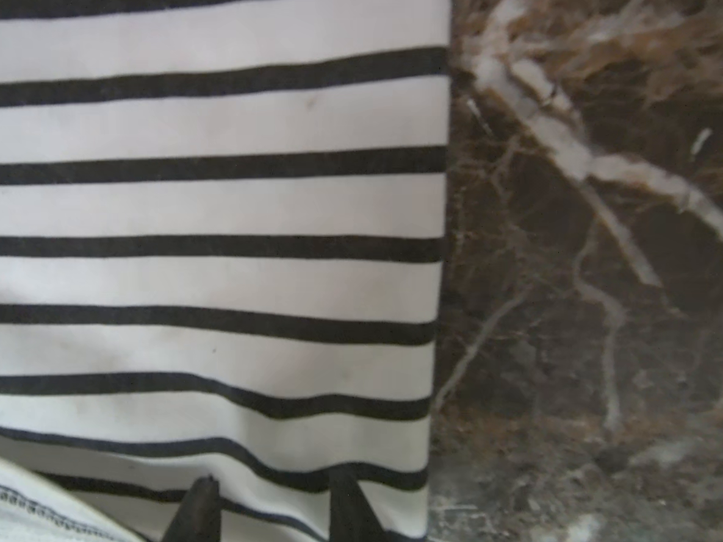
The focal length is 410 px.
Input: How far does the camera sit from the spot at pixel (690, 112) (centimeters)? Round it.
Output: approx. 10 cm
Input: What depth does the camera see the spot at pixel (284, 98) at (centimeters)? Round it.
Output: approx. 9 cm
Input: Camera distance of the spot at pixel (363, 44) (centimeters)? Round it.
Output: approx. 9 cm
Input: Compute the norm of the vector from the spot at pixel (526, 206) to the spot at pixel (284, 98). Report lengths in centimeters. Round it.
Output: approx. 6 cm
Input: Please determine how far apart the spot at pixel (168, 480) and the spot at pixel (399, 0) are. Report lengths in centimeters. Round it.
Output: approx. 13 cm
